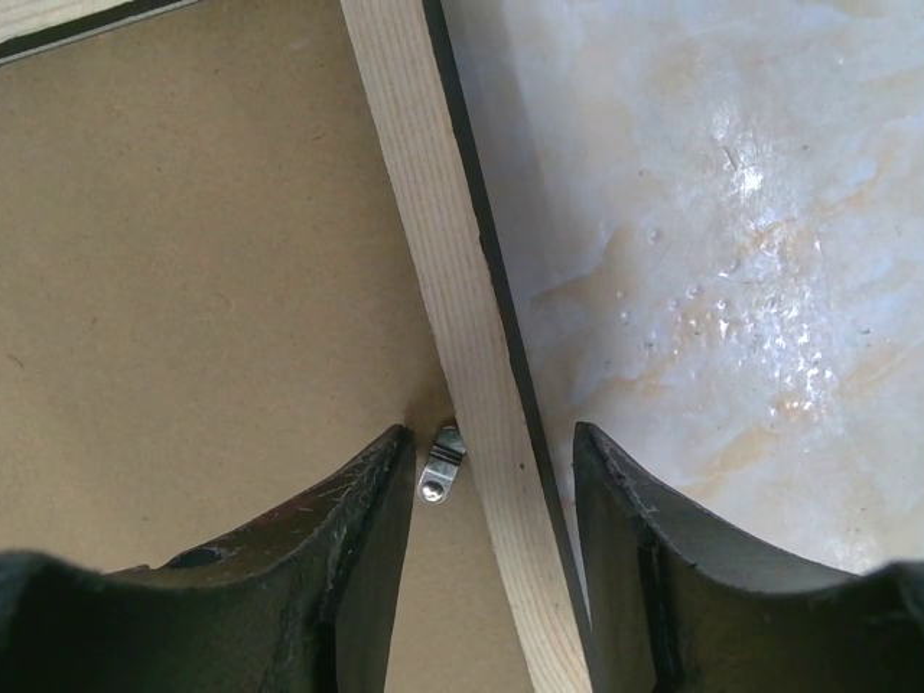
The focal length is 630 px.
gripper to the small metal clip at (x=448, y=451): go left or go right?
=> Left!
